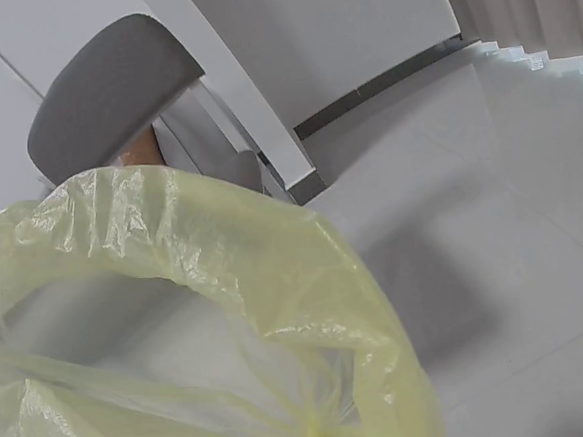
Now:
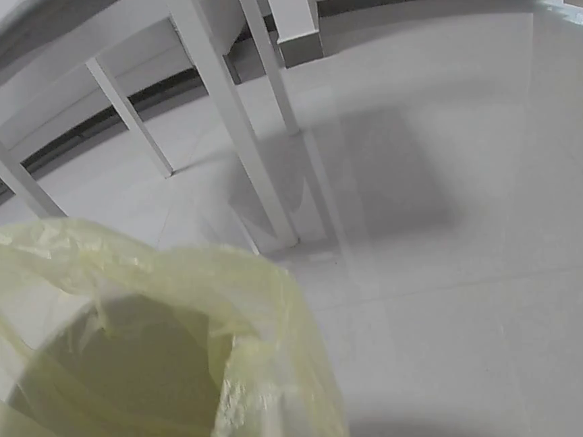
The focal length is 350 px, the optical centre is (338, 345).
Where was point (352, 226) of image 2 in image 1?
[422, 350]
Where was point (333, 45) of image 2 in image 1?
[329, 172]
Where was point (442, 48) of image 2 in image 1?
[420, 148]
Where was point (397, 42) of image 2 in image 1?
[380, 152]
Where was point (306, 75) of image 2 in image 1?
[321, 211]
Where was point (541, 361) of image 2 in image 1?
out of view
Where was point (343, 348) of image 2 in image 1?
out of view
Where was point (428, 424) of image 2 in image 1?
out of view
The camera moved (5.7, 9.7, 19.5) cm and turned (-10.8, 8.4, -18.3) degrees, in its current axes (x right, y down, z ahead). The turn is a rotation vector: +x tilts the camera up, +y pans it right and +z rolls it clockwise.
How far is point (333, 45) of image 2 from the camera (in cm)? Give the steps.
In image 1: (329, 172)
Lens distortion: too large to triangulate
Depth ≈ 102.1 cm
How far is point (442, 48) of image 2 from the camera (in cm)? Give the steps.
In image 1: (420, 148)
Lens distortion: too large to triangulate
Depth ≈ 83.6 cm
